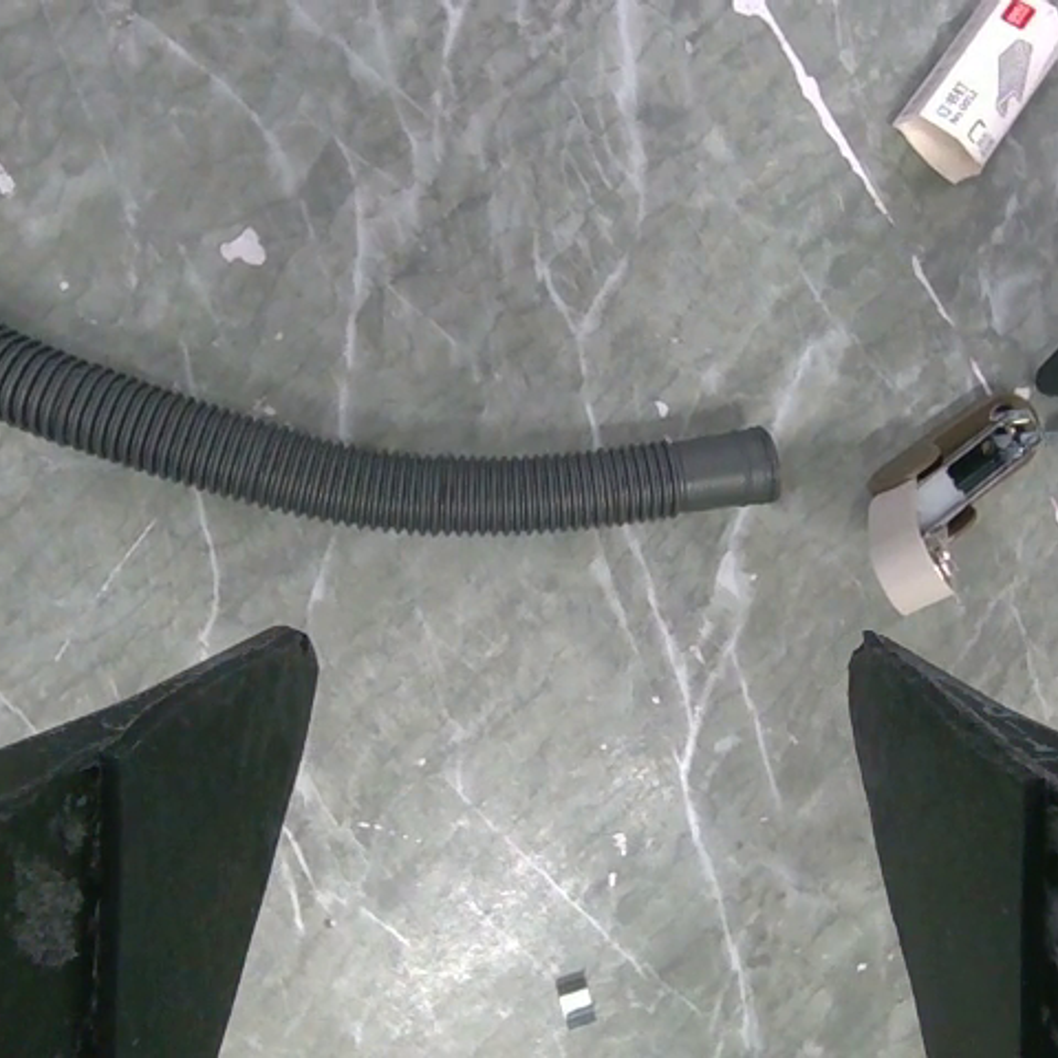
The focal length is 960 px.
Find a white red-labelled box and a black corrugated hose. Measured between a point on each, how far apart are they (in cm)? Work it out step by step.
White red-labelled box: pixel (986, 76), depth ≈ 30.0 cm
Black corrugated hose: pixel (234, 441), depth ≈ 26.6 cm
Gap in the image plane ≈ 25.4 cm
Depth gap = 30.0 - 26.6 = 3.4 cm
Straight-line distance = √(gap in the image plane² + depth gap²) = √(25.4² + 3.4²) = 25.6 cm
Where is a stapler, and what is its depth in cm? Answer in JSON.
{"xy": [944, 492], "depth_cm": 30.8}
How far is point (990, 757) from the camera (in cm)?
9.3
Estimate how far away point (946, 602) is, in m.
0.33
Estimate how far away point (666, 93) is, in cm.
30.3
